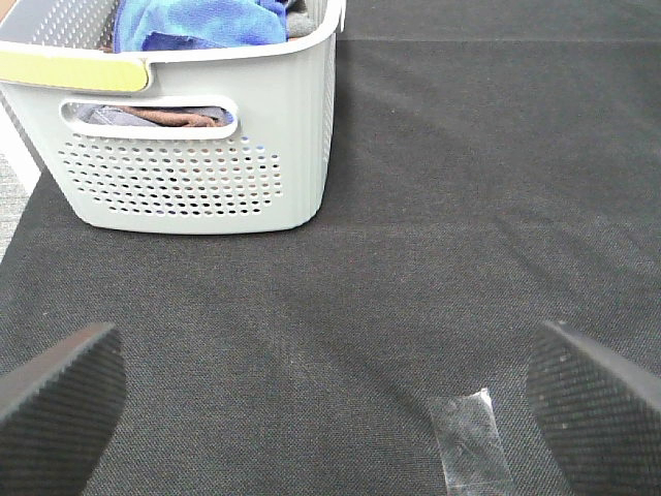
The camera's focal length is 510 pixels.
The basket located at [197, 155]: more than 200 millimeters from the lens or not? yep
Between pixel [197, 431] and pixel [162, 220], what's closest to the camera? pixel [197, 431]
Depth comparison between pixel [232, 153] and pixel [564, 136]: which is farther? pixel [564, 136]
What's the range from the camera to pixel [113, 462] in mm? 339 millimeters
